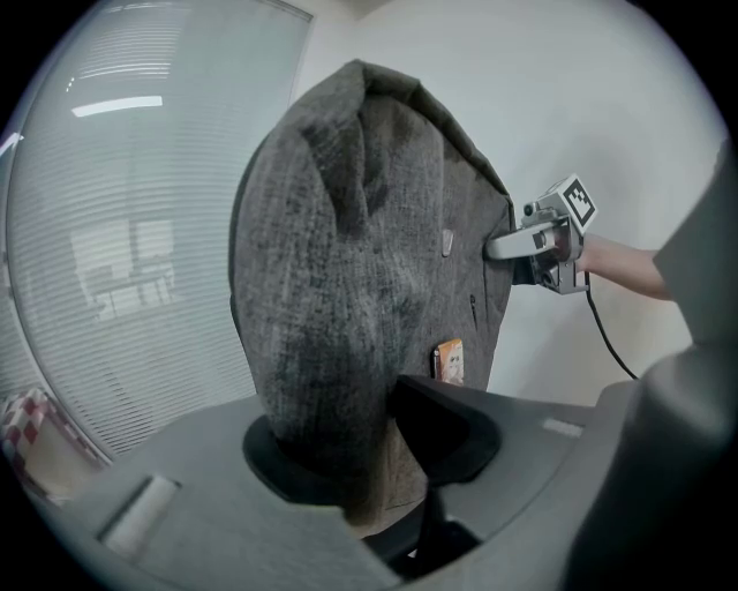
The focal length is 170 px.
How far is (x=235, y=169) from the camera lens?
43.8 cm

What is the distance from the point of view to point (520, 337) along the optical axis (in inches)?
15.93

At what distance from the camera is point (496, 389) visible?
45.8cm

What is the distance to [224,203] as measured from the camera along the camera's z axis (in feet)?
1.48

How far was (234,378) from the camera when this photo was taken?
0.58 metres

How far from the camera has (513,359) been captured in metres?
0.42

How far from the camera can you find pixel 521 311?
392 millimetres

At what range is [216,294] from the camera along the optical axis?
0.50 m

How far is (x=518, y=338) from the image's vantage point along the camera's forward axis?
0.41 meters
